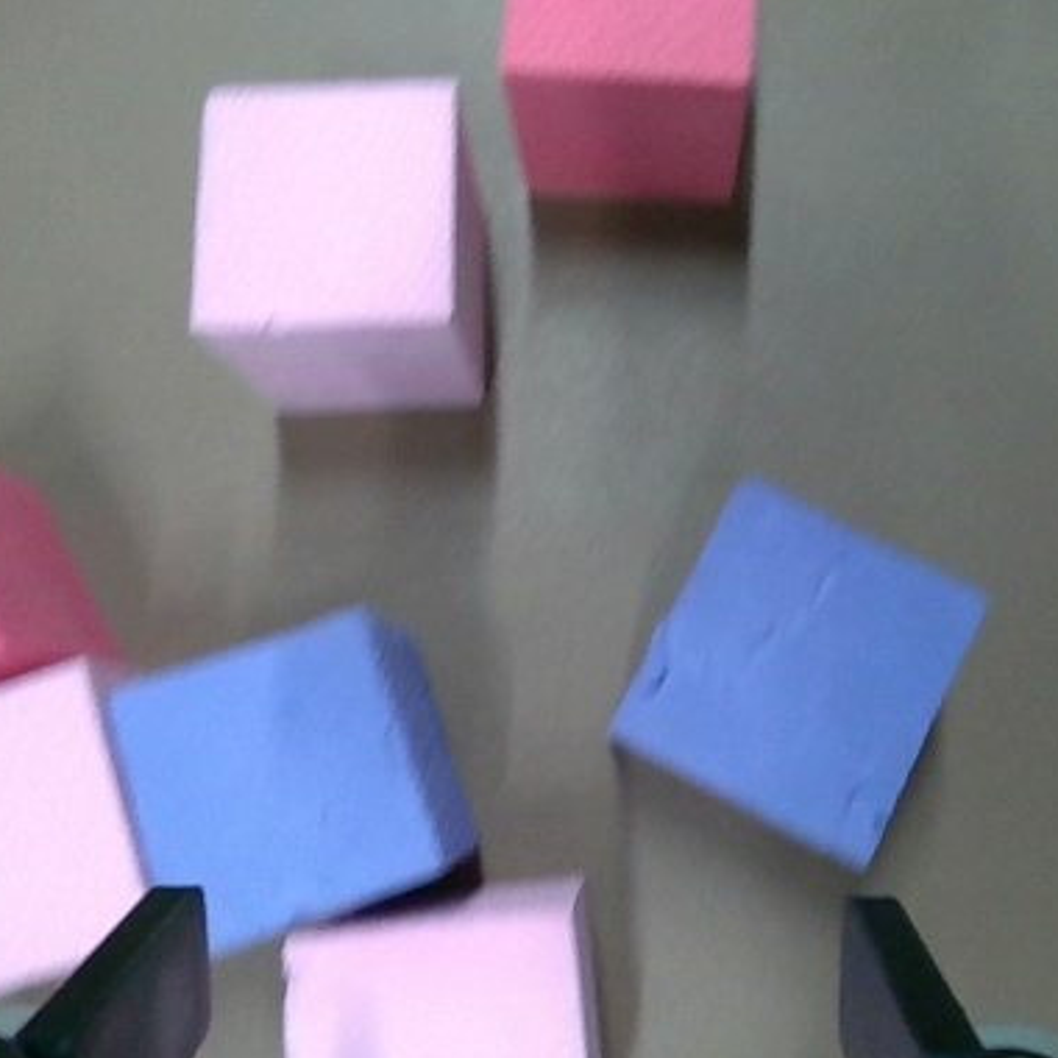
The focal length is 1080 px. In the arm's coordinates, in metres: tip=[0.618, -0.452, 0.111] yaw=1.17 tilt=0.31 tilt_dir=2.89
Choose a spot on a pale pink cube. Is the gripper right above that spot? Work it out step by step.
Pale pink cube: pixel (444, 1048)
Going straight down, the gripper lands at: (557, 909)
Error right in the image ≈ -0.023 m
Error up in the image ≈ -0.026 m
Image right, in the arm's axes = (cos(yaw), sin(yaw)) = (cos(1.17), sin(1.17)) = (0.390, 0.921)
Image up, in the arm's axes = (-sin(yaw), cos(yaw)) = (-0.921, 0.390)
Move = error right × image right + error up × image up = -0.023 × (0.390, 0.921) + (-0.026) × (-0.921, 0.390) = (0.015, -0.031) m
New position = tip + move = (0.618, -0.452) + (0.015, -0.031) = (0.633, -0.483) m
Distance to move = √(0.015² + (-0.031)²) = 0.034 m
Lined up (within 0.02 m)? 0.034 ≥ 0.02, so no
